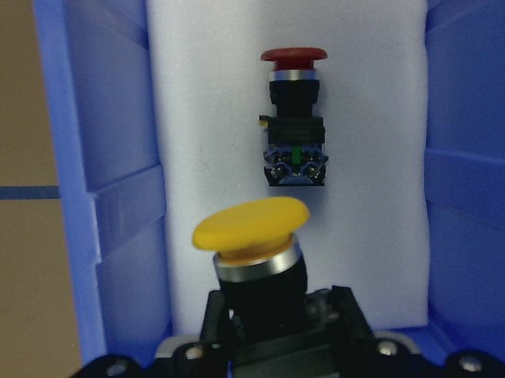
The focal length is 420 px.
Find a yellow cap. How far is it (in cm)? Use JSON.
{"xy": [253, 230], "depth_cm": 13.8}
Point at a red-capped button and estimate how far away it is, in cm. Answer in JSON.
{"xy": [287, 59], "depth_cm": 23.4}
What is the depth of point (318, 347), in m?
0.127
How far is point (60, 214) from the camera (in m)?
0.306
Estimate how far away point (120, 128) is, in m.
0.211
